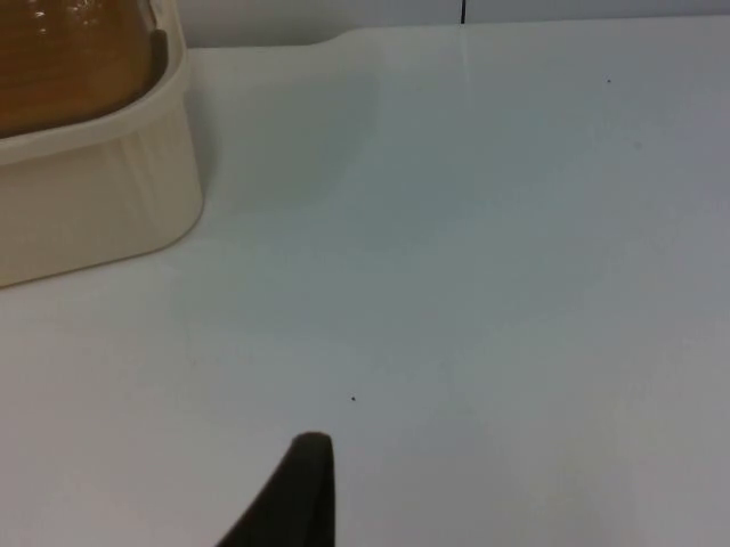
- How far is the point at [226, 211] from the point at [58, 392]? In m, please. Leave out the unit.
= 0.194
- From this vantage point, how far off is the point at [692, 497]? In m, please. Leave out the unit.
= 0.401
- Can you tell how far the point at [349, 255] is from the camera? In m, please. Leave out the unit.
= 0.536
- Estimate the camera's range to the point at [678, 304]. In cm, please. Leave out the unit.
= 49.3
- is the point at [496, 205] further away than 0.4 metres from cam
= Yep.
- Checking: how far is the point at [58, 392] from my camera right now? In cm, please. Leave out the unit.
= 46.4
